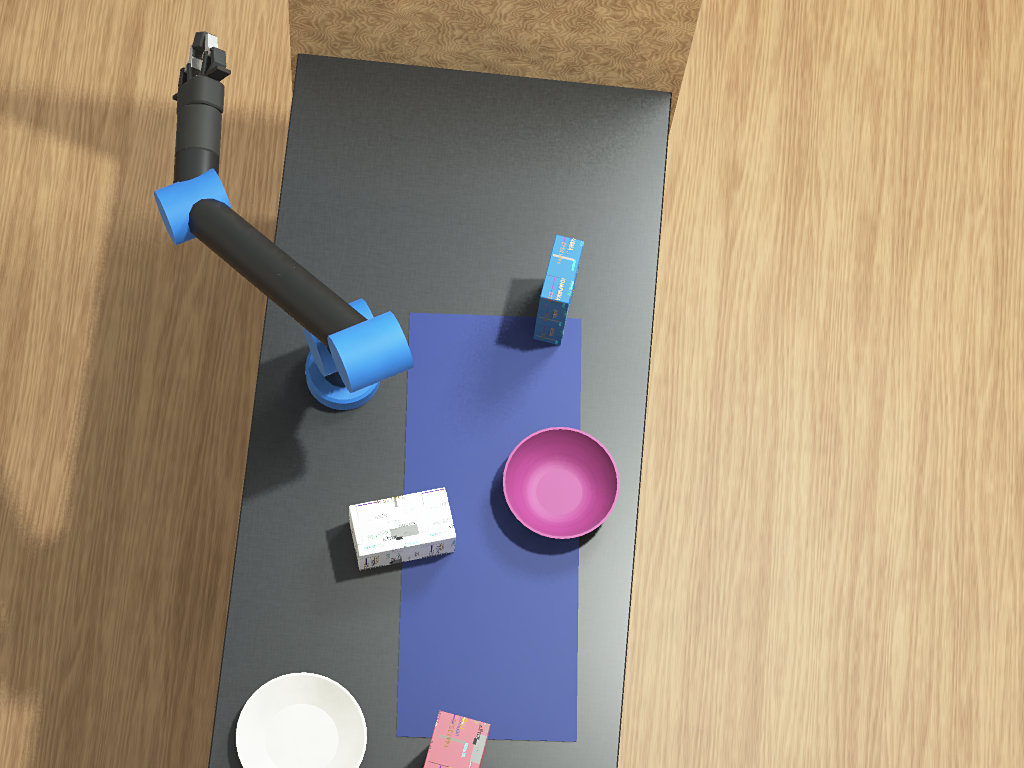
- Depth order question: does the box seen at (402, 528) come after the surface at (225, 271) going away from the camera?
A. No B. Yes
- A
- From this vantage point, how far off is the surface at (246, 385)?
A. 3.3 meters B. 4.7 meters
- B
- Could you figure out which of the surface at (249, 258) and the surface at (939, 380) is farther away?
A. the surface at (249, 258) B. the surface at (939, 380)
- B
